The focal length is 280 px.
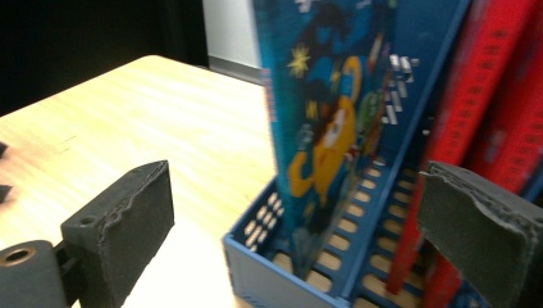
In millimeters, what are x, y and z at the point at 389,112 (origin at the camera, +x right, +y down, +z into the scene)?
(147, -51, 342)

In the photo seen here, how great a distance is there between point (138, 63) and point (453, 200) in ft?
2.176

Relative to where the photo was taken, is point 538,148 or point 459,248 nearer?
point 459,248

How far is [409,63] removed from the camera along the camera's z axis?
301mm

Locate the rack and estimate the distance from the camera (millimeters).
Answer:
[256,263], 179 millimeters

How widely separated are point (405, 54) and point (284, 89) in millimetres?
221

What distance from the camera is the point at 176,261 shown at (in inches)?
10.59

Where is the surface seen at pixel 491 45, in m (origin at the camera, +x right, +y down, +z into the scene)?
(0.088, -0.043, 0.110)

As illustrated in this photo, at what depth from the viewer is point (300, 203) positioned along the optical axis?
196 millimetres

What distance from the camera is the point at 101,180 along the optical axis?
347mm

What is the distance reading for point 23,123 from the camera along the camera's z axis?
0.436m

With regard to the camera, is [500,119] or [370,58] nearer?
[500,119]

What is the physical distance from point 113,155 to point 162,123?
8.8 centimetres

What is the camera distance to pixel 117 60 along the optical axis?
4.791 feet

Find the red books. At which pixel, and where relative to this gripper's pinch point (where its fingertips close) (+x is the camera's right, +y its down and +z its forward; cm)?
(471,91), offset (8.0, -3.4, 1.0)

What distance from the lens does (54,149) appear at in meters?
0.390

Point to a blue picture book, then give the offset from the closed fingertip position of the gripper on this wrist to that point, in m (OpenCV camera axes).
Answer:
(327,121), offset (0.032, -0.030, 0.087)

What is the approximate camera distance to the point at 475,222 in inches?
2.66

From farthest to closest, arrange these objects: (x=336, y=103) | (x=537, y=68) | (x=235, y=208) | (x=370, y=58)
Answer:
(x=235, y=208)
(x=370, y=58)
(x=336, y=103)
(x=537, y=68)

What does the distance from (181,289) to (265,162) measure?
18.2 cm
